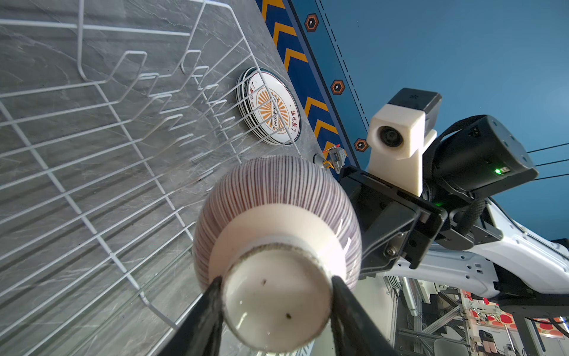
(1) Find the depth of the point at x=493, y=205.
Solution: 30.1 cm
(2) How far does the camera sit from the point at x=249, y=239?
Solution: 9.4 cm
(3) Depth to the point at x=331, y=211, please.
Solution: 10.5 cm
